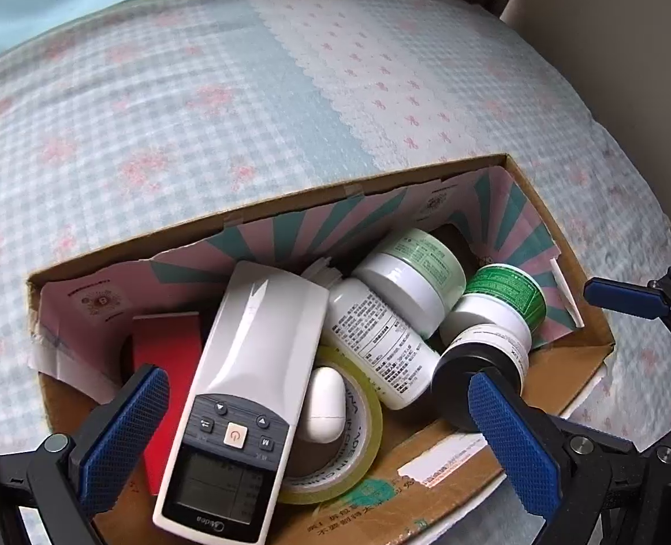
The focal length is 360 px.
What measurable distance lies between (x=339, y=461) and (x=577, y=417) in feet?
0.79

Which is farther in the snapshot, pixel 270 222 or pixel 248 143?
pixel 248 143

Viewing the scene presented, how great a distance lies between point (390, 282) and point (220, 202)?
0.514 ft

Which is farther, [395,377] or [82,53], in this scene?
[82,53]

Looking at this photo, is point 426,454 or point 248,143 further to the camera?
point 248,143

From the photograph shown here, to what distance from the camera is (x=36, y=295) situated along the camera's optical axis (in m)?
0.13

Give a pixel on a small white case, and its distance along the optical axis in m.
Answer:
[325, 402], 0.178 m

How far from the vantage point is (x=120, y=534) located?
0.11 meters

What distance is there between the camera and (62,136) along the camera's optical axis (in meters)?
0.27

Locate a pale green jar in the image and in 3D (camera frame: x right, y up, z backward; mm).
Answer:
(413, 272), at (46, 0, -209)

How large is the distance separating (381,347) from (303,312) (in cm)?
5.5

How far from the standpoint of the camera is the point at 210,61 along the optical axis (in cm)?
34.8

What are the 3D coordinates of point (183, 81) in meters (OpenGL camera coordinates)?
(-0.166, 0.212, -0.328)

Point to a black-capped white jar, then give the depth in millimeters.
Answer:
(457, 384), 181 millimeters

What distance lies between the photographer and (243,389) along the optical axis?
165mm

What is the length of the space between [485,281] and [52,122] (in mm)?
453

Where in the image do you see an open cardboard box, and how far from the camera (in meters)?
(442, 515), 0.120 meters

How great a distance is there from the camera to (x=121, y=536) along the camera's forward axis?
10.5cm

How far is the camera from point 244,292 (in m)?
0.19

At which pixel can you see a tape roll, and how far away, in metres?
(361, 451), 0.189 metres

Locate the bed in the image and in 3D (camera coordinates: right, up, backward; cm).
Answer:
(146,133), at (-18.1, 13.7, -29.2)

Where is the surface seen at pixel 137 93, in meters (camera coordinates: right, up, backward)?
(-0.214, 0.198, -0.312)

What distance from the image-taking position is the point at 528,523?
0.21 m
